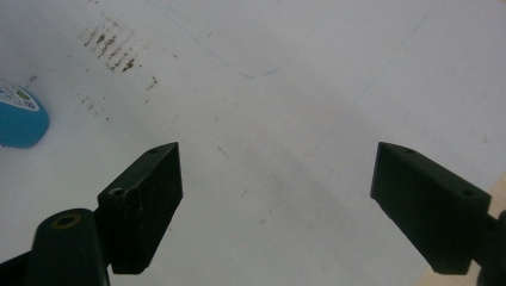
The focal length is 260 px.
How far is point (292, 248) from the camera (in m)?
0.209
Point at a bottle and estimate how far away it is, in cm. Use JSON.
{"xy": [20, 117], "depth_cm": 22.1}
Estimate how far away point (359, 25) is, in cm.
23.8
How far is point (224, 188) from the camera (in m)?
0.223
